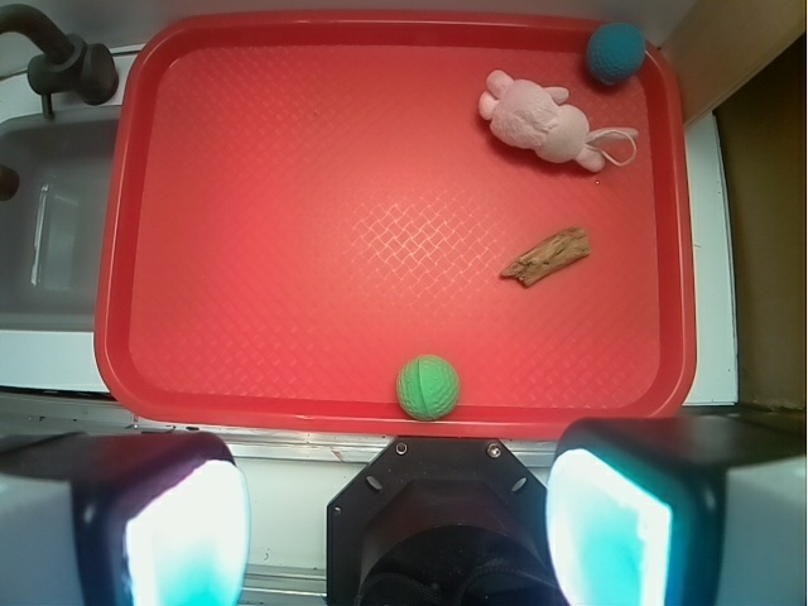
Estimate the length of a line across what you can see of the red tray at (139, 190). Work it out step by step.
Actual size ≈ 41.3 cm
Opposite edges: (108, 212), (688, 234)
Apparent size = √((688 - 108)² + (234 - 212)²) = 580 px
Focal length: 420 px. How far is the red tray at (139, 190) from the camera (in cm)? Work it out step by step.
Distance = focal length · actual size / apparent size = 420 · 41.3 / 580 = 29.9 cm
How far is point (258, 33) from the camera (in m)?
0.31
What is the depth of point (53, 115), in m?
0.32
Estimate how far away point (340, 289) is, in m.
0.29
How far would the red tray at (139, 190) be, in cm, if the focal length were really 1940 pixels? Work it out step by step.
Distance = focal length · actual size / apparent size = 1940 · 41.3 / 580 = 138.1 cm
